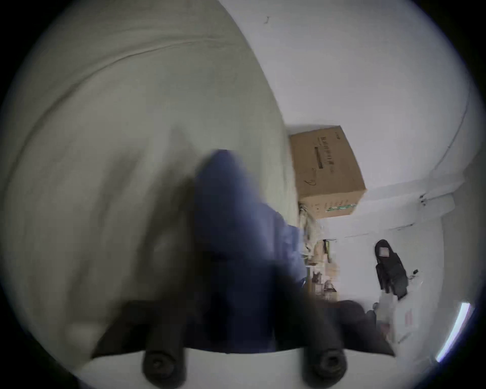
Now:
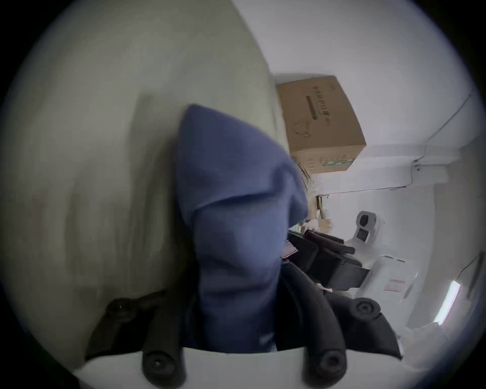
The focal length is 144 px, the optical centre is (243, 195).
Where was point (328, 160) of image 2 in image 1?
[332, 205]
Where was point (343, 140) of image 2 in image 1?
[344, 187]
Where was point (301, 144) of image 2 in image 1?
[308, 191]
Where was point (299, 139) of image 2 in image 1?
[306, 186]
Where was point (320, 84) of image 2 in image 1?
[327, 135]
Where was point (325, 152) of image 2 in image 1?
[328, 198]
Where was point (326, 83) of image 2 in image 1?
[332, 133]
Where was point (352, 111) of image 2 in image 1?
[354, 159]
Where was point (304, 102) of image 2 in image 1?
[313, 153]
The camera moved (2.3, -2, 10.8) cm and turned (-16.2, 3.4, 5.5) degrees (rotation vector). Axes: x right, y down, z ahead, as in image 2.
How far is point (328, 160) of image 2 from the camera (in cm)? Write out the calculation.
Match in image 1: (332, 205)
Lens distortion: too large to triangulate
Depth ~ 87.6 cm
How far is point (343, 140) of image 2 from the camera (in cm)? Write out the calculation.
Match in image 1: (344, 187)
Lens distortion: too large to triangulate
Depth ~ 64.4 cm
